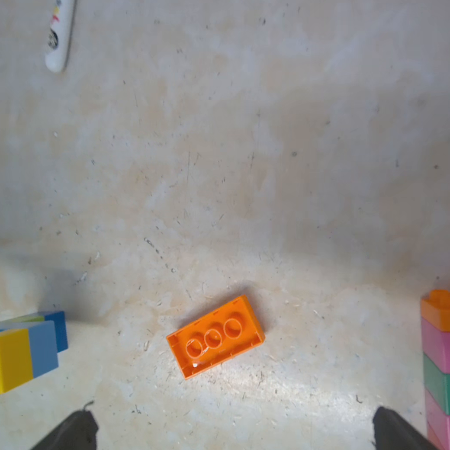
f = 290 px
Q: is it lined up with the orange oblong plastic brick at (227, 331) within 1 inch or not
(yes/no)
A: no
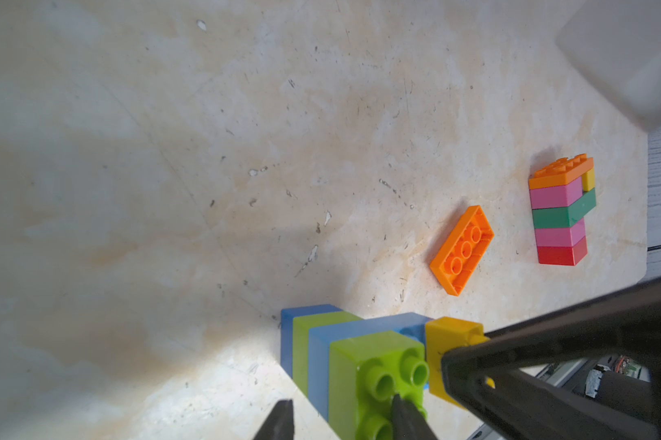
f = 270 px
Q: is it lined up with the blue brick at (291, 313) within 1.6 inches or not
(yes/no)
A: yes
